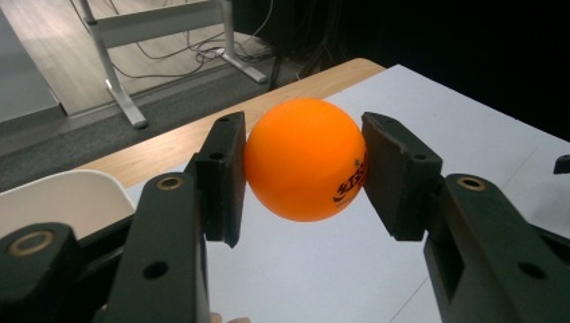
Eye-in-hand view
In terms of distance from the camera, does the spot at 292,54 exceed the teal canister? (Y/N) teal canister not found
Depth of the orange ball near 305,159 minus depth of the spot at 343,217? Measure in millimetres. about -260 mm
